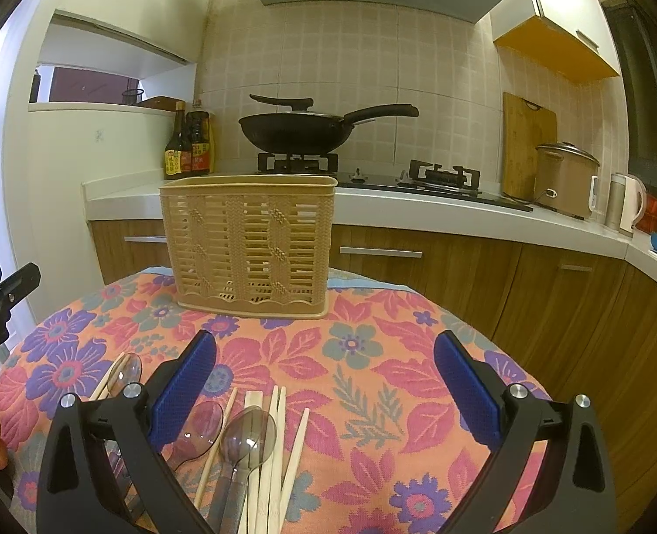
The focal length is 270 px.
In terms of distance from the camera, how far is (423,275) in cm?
47.3

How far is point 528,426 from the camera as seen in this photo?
46 mm

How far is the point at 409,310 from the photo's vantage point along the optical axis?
31.1 cm

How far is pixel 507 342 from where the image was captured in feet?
1.73

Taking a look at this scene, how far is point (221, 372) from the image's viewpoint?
20.8 cm

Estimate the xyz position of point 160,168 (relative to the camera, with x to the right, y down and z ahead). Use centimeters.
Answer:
(-57.5, -33.5, 74.0)

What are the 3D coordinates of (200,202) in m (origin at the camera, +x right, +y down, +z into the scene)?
(-0.125, -0.062, 0.234)

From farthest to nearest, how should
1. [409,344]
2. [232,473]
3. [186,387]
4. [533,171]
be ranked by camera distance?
[533,171] > [409,344] > [232,473] > [186,387]

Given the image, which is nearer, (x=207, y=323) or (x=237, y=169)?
(x=207, y=323)

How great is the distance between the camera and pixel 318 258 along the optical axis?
0.873 feet

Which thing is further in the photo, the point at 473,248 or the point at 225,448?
the point at 473,248

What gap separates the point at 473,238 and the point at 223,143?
3.134 feet

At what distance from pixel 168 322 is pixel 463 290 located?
0.50 meters

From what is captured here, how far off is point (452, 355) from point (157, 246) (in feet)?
1.88

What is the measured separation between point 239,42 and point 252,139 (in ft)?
2.00

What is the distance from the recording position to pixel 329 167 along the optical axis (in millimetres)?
699

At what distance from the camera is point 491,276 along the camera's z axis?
467 mm
